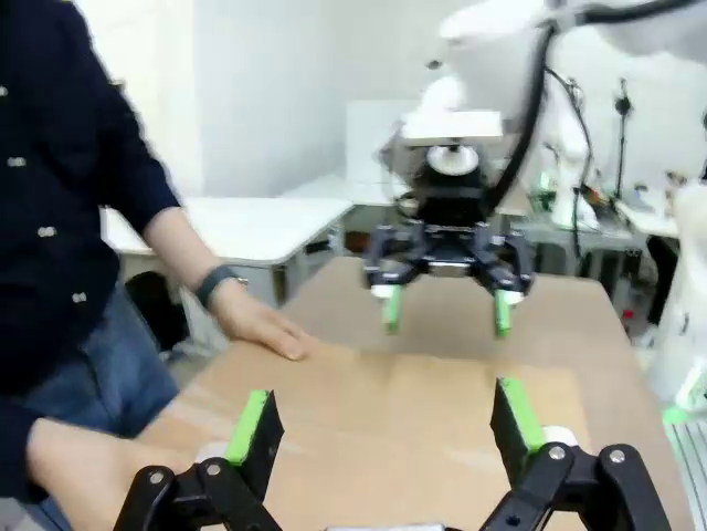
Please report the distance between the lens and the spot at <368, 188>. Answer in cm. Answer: ~190.9 cm
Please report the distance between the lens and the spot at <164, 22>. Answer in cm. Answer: ~153.5 cm
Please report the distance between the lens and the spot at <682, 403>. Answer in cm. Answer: ~52.3 cm
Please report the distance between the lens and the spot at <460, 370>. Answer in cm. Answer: ~35.2 cm
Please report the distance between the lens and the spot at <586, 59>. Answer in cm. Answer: ~204.0 cm
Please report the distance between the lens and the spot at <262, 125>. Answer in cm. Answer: ~209.1 cm
